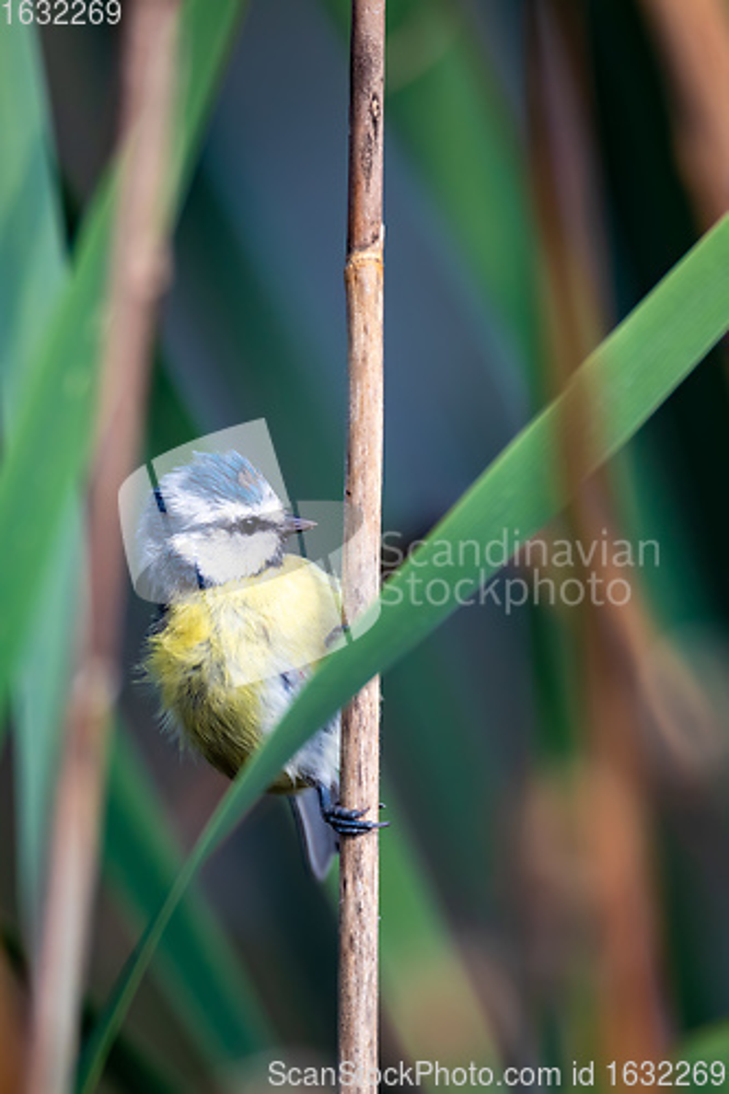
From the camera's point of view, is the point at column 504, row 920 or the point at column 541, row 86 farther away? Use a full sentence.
Depth comparison of the point at column 541, row 86 and the point at column 504, row 920: the farther is the point at column 504, row 920.
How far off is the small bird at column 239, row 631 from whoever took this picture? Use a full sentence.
The range from the camera to the small bird at column 239, row 631 is 324 mm.
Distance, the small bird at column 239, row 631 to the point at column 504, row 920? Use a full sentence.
distance from the small bird at column 239, row 631 to the point at column 504, row 920 is roughly 95 mm
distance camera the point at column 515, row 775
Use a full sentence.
Measured from the camera, the point at column 515, row 775 is 351 mm away.
